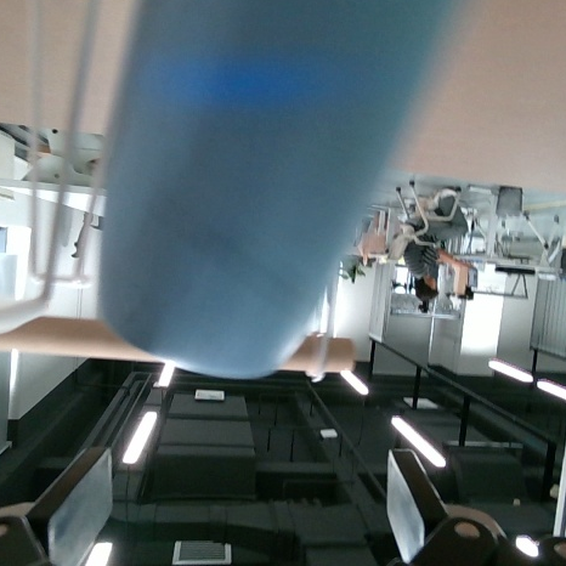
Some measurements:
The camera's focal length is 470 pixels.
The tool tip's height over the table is 20.0 centimetres.
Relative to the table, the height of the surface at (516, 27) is 0.0 centimetres.
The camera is 12.8 centimetres above the table.
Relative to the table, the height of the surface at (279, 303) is 14.1 centimetres.
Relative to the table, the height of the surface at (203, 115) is 9.7 centimetres.
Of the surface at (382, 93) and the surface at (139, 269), the surface at (139, 269) is higher.
